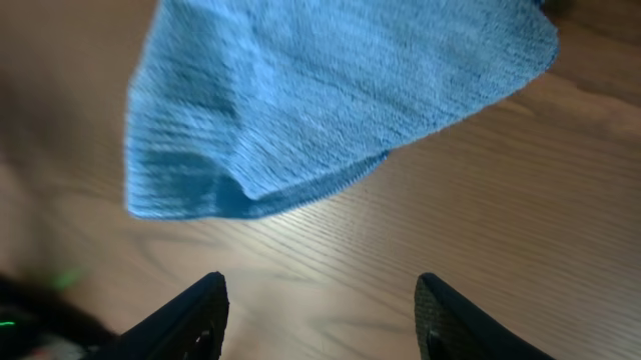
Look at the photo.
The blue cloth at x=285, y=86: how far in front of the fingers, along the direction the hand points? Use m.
0.135
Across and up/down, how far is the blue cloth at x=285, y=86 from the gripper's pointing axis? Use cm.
left: 2.0, up: 3.9
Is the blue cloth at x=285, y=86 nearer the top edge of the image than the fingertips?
yes
